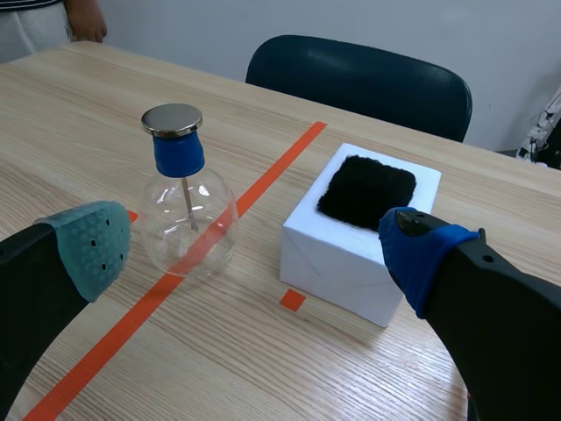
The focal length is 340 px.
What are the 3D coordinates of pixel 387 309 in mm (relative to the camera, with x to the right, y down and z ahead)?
(87, 87, 295)

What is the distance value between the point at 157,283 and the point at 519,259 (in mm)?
390

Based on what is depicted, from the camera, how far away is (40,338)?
3.27 inches

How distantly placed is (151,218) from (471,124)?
69.16 inches

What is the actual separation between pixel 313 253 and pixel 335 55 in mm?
496

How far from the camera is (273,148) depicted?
0.52 m

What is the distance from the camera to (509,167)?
20.01 inches

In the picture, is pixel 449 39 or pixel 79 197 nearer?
pixel 79 197

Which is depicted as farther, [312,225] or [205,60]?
[205,60]

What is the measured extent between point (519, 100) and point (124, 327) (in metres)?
1.81

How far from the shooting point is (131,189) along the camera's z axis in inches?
17.17

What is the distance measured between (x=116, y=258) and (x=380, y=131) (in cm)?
52.6

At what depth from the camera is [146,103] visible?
0.60 meters

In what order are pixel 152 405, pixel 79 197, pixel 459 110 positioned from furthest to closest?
pixel 459 110
pixel 79 197
pixel 152 405

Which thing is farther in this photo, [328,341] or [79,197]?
[79,197]

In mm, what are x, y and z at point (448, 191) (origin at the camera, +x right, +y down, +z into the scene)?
(218, -23, 460)

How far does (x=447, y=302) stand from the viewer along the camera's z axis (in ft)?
0.29

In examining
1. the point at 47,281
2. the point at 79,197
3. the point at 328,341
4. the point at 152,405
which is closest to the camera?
the point at 47,281

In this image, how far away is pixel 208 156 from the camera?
0.49 m

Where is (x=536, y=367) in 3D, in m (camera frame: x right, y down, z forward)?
(0.047, 0.030, 0.064)

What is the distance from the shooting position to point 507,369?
7.1cm

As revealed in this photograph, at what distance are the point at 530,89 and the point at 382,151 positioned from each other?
1402 millimetres

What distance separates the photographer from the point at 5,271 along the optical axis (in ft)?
0.24
